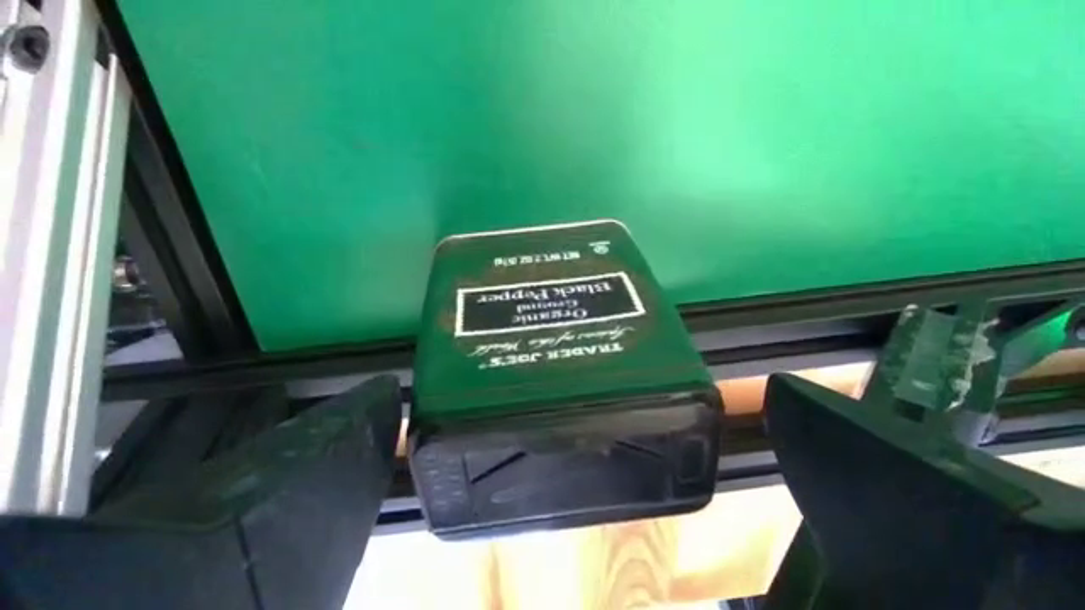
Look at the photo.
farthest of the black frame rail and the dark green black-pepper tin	the black frame rail
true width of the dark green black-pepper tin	0.055 m
